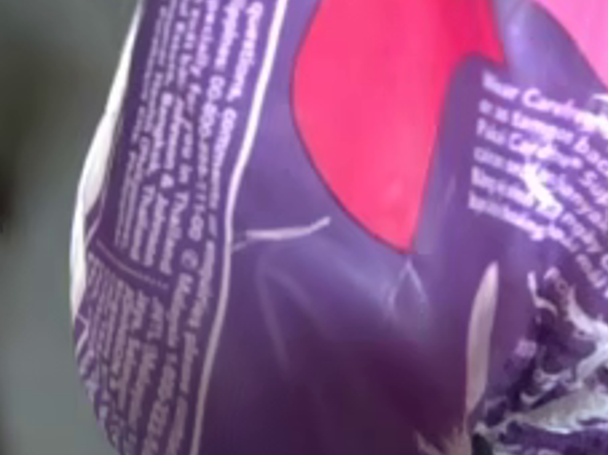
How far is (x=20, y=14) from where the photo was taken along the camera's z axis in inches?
4.86

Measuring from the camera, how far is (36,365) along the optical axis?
0.429ft

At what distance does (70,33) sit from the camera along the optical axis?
12.4cm

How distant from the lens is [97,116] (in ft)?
0.415
